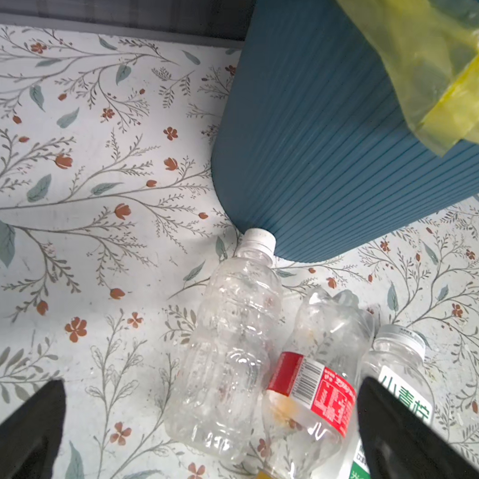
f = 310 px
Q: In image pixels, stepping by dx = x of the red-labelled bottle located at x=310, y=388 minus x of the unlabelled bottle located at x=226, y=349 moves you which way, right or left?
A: Right
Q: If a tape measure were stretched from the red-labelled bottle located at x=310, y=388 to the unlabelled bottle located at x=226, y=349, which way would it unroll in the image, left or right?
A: Left
